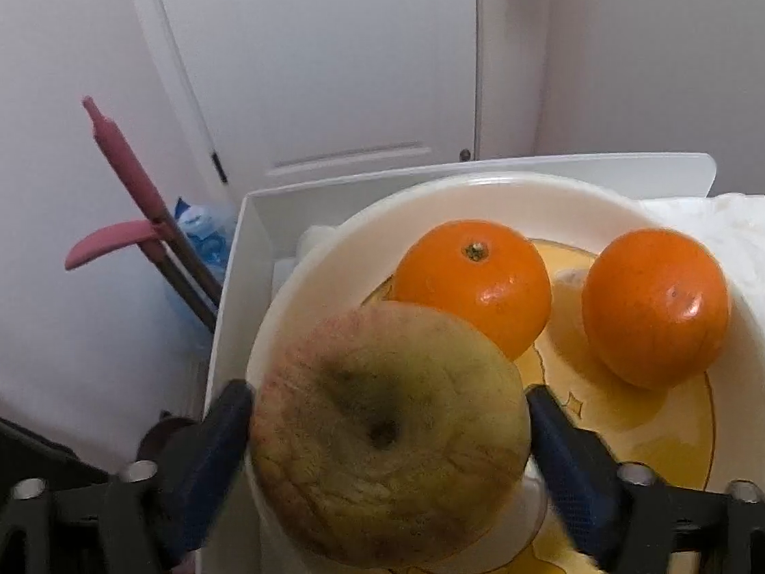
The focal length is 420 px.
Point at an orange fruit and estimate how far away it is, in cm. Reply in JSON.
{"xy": [474, 270], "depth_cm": 13.2}
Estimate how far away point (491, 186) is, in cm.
18.4
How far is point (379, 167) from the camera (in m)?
1.215
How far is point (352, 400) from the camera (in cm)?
8.5
